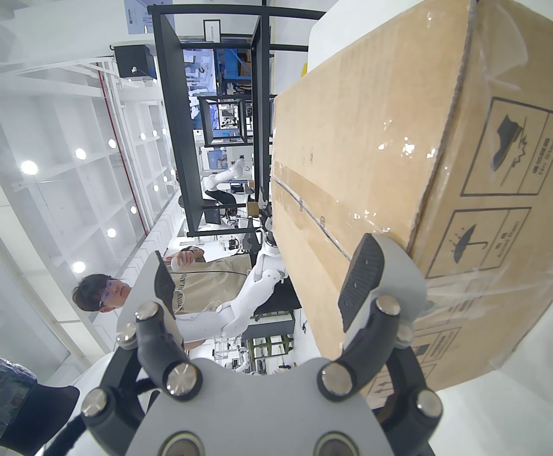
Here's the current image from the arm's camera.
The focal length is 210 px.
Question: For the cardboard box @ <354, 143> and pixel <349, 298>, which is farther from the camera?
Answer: The cardboard box @ <354, 143>, it's more distant.

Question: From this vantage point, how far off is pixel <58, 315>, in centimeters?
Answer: 293.2 centimeters, roughly.

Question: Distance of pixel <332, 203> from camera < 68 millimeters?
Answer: no

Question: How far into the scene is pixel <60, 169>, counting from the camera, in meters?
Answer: 3.164 meters from the camera.

